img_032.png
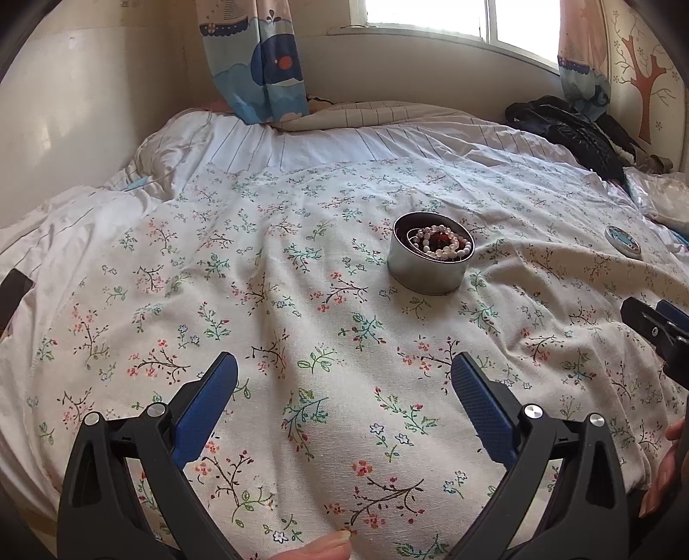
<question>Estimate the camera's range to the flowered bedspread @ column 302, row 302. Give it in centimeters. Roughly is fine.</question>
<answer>27 cm</answer>
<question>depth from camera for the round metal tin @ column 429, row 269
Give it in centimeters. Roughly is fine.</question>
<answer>27 cm</answer>
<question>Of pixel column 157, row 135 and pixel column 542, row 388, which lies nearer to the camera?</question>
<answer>pixel column 542, row 388</answer>
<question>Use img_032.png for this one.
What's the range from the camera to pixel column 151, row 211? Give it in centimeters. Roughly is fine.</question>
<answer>37 cm</answer>
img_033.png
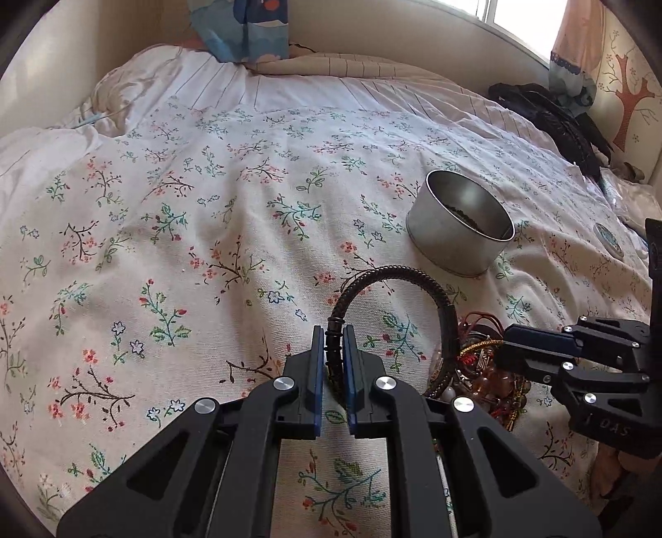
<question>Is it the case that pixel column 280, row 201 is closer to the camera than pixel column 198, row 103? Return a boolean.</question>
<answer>true</answer>
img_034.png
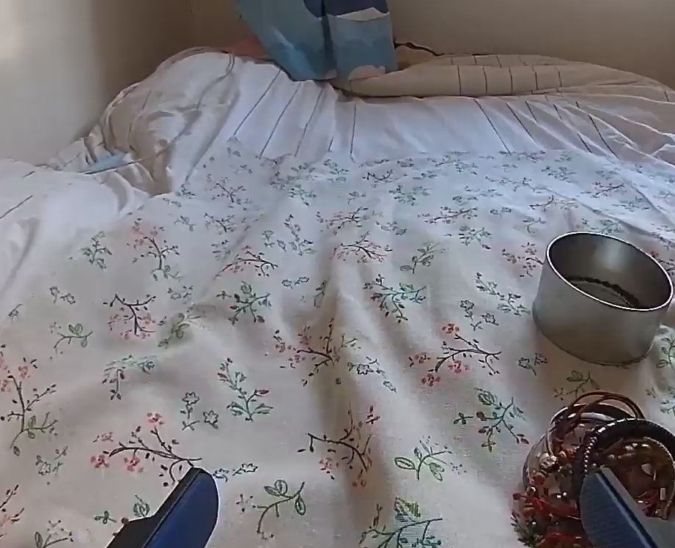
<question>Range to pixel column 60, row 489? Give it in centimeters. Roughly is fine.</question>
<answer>18 cm</answer>
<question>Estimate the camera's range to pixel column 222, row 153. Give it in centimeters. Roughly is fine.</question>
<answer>64 cm</answer>
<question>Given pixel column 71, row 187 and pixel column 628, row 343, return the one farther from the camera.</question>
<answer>pixel column 71, row 187</answer>
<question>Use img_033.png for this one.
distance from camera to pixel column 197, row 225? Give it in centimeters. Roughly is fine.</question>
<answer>21 cm</answer>
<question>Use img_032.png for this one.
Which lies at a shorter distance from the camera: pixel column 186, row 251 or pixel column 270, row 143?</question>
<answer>pixel column 186, row 251</answer>
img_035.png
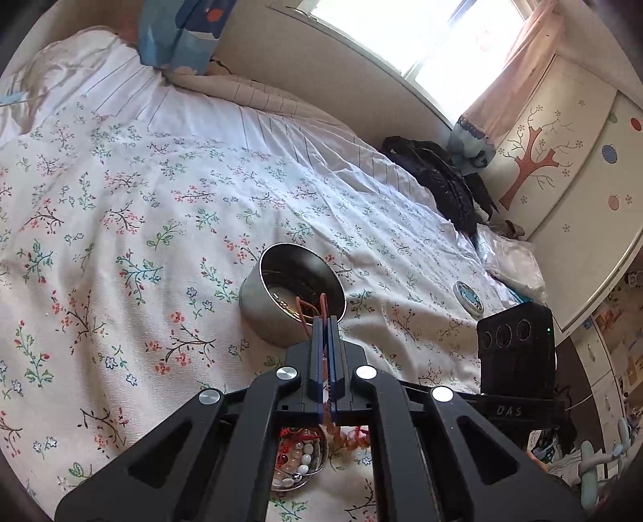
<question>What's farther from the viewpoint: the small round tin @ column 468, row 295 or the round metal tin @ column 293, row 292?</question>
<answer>the small round tin</answer>
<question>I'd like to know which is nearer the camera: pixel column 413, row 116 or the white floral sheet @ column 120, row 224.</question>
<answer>the white floral sheet @ column 120, row 224</answer>
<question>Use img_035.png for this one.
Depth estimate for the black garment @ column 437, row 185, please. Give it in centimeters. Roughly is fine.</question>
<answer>93 cm</answer>
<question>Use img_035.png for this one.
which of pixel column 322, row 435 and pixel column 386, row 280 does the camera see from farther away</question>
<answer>pixel column 386, row 280</answer>
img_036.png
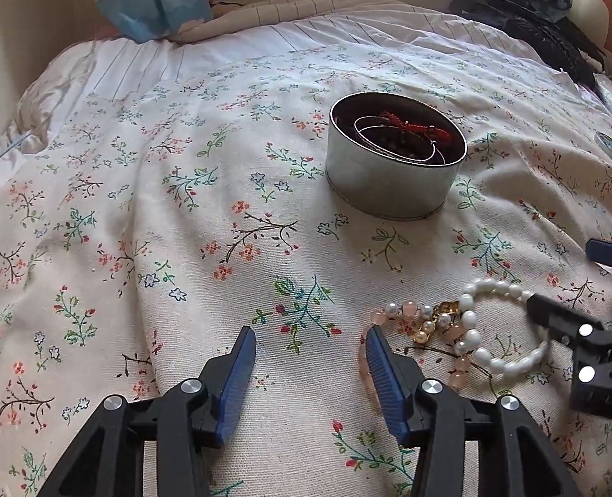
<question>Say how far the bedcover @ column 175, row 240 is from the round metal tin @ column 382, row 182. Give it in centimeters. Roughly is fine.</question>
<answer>13 cm</answer>
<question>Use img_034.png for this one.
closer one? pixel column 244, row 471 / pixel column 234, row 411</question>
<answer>pixel column 244, row 471</answer>
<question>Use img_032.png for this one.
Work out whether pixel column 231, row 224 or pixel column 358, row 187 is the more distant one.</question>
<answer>pixel column 358, row 187</answer>
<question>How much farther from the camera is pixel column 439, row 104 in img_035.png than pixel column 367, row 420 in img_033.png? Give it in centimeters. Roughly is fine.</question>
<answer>108 cm</answer>
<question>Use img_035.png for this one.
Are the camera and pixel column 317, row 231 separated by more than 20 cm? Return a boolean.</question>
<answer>true</answer>
